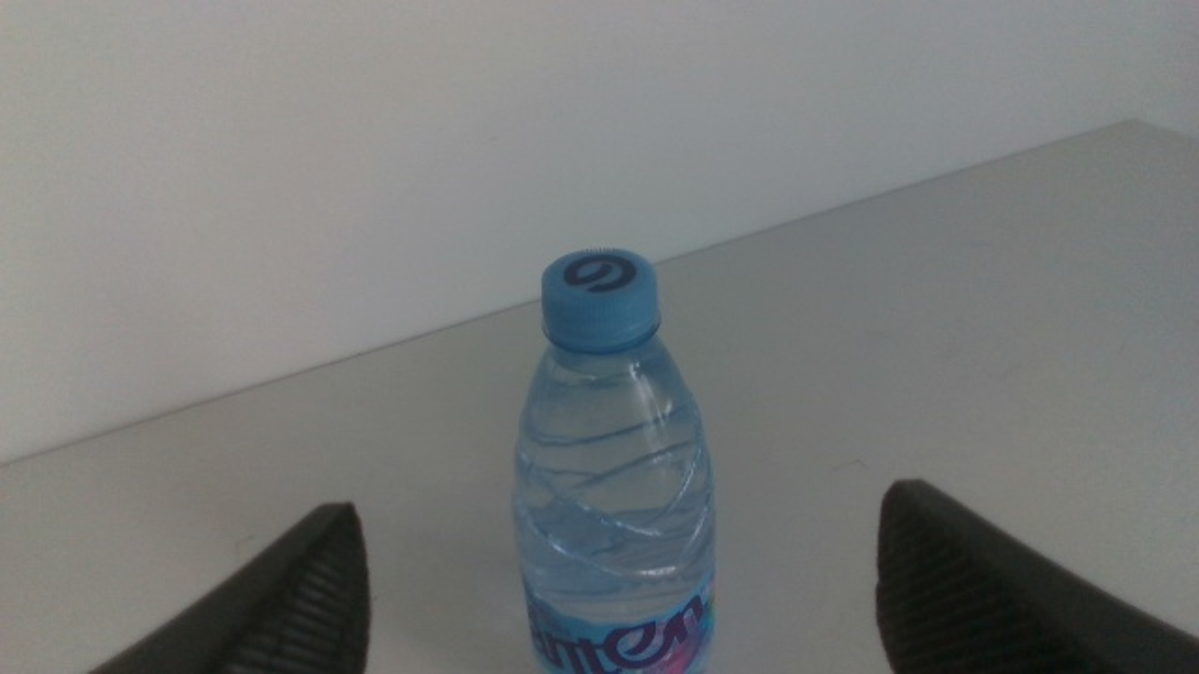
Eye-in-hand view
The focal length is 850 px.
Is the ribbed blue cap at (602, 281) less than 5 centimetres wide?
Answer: Yes
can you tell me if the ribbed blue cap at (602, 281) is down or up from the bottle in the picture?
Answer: Up
